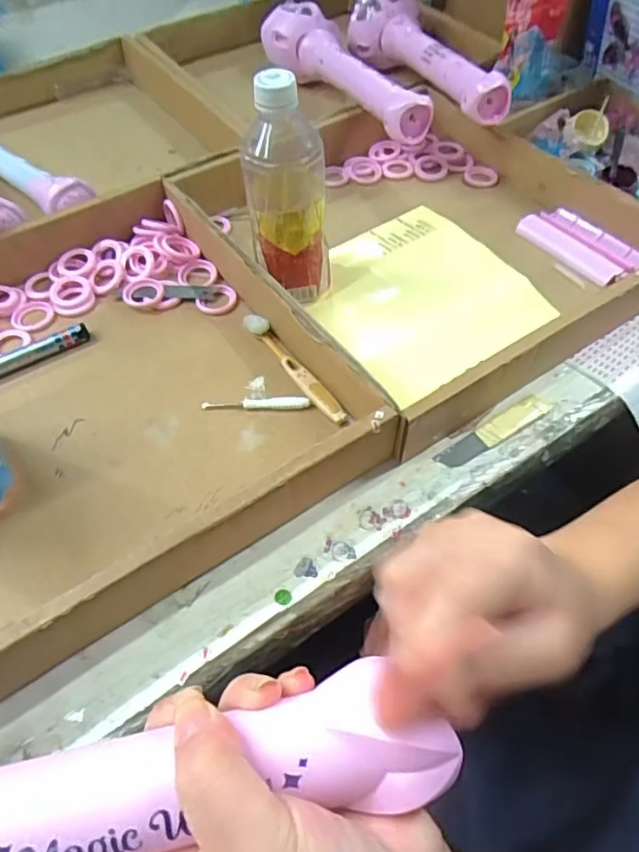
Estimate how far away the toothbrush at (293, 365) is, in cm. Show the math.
Opposite edges: (248, 314), (344, 423)
Physical span across the view: about 12.1 cm
Span in pixels = sqrt((344 - 248)^2 + (423 - 314)^2) = 145 px
Focal length: about 570 px
Depth = focal length * physical span / span in pixels = 570 * 12.1 / 145 = 47.6 cm
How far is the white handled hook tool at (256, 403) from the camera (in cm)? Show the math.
Opposite edges: (202, 403), (312, 403)
Physical span across the view: about 8.8 cm
Span in pixels = 312 - 202 = 110 px
Depth = focal length * physical span / span in pixels = 570 * 8.8 / 110 = 45.6 cm
